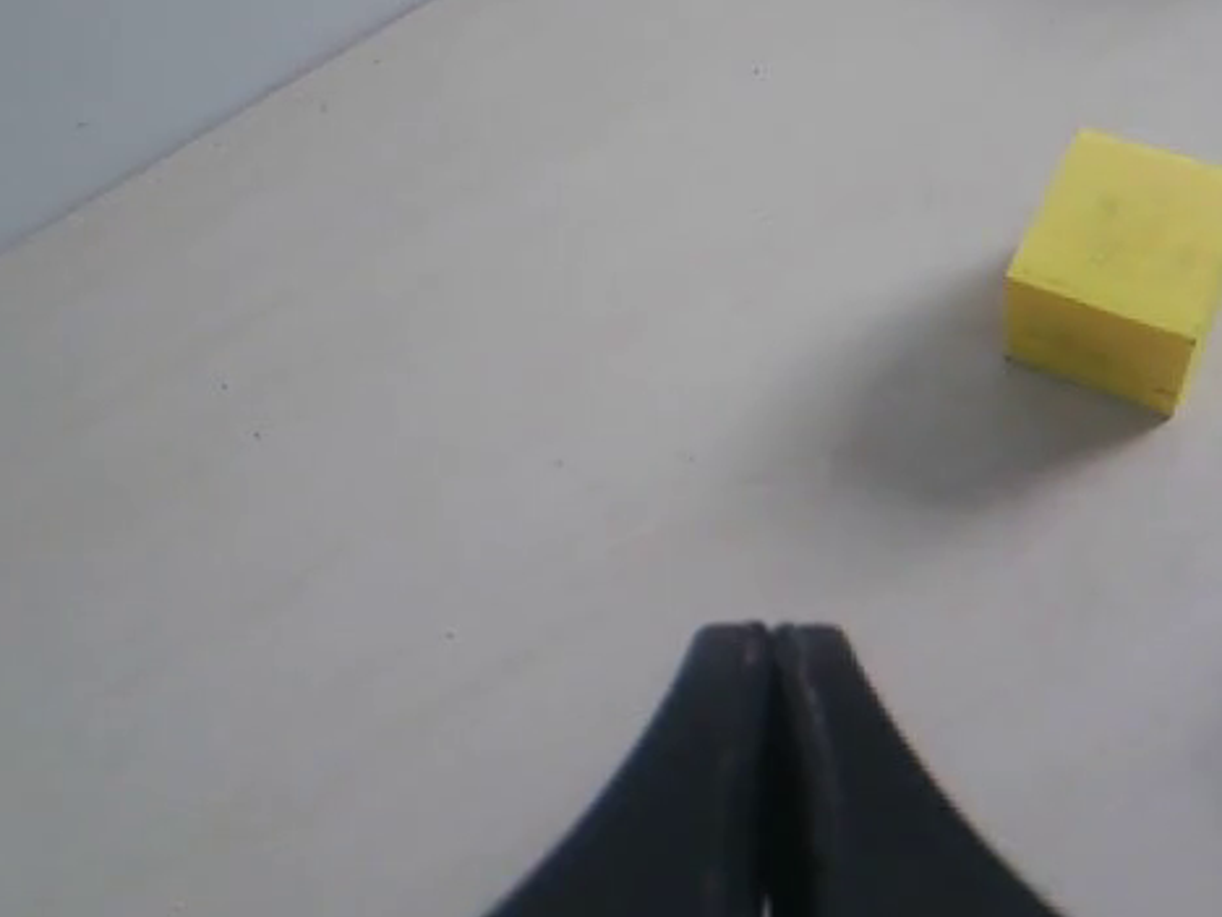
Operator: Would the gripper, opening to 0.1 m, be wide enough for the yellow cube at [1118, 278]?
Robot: Yes
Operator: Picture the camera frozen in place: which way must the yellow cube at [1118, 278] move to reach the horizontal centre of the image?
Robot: Left
